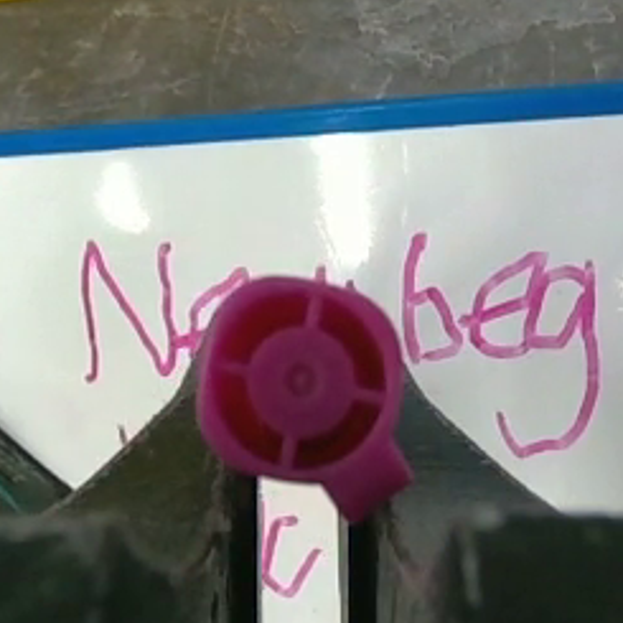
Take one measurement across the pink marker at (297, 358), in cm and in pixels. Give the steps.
Actual size ≈ 1.6 cm
Edges: (292, 278), (307, 481)
Size in pixels = √((307 - 292)² + (481 - 278)²) = 204 px
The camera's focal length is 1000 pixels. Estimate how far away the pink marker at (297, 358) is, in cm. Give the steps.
Depth = focal length · actual size / size in pixels = 1000 · 1.6 / 204 = 7.8 cm
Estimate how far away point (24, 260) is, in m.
0.246
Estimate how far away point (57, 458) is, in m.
0.263
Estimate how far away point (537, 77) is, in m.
0.349
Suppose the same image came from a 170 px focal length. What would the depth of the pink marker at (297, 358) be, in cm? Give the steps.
Depth = focal length · actual size / size in pixels = 170 · 1.6 / 204 = 1.3 cm
